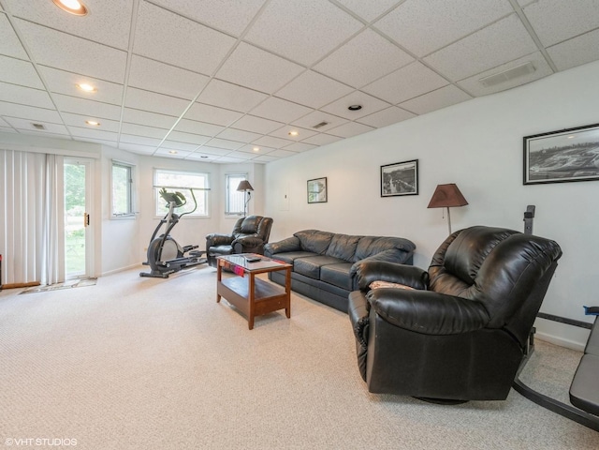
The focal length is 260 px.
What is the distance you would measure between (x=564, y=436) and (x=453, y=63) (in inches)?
99.8

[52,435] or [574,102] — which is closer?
[52,435]

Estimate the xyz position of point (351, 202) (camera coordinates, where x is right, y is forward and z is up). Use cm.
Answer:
(85, 422, 36)

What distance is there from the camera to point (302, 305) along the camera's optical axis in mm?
3217

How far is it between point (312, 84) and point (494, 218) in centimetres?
227

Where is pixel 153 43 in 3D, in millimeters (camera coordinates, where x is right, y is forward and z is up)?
(-1035, 1842, 1288)

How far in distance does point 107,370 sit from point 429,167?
3734 mm

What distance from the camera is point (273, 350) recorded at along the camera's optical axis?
85.7 inches

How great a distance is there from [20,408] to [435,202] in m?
3.55

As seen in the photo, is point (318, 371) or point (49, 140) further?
point (49, 140)

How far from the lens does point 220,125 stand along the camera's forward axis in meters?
3.56

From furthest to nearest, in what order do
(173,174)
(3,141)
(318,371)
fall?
(173,174) → (3,141) → (318,371)

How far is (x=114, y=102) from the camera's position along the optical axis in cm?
282

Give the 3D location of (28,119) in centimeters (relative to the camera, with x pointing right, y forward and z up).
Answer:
(-350, 334, 136)

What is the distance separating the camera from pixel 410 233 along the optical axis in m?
3.43

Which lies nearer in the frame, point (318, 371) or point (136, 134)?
point (318, 371)

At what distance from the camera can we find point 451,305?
140 cm

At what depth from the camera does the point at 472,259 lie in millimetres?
1760

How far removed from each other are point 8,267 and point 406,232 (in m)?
5.85

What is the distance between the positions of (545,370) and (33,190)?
655 cm

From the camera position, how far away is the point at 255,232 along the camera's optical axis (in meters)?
5.37

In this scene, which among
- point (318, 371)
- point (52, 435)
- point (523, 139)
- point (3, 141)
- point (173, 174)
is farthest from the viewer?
point (173, 174)

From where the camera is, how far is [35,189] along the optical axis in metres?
4.05
